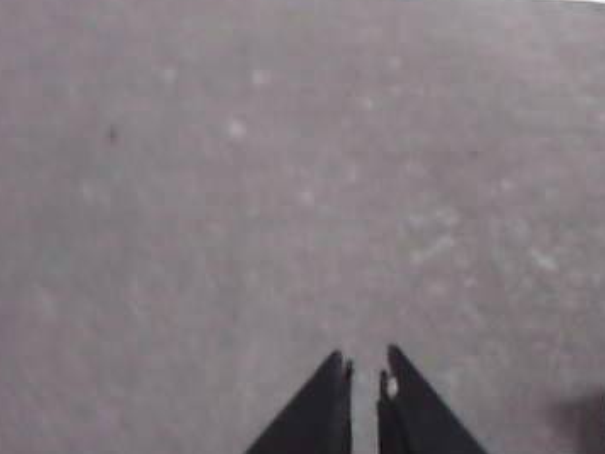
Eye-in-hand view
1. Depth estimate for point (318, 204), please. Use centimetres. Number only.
46.2
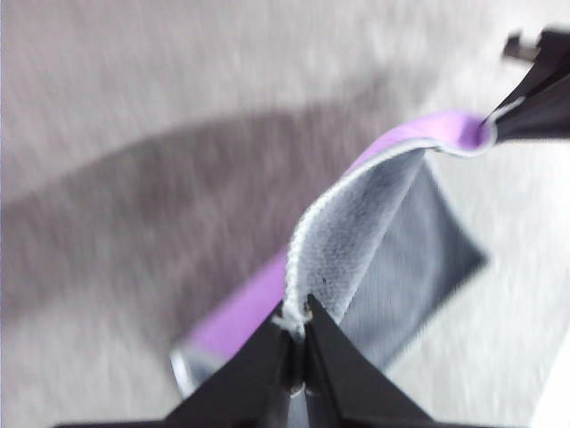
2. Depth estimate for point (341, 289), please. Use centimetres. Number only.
17.0
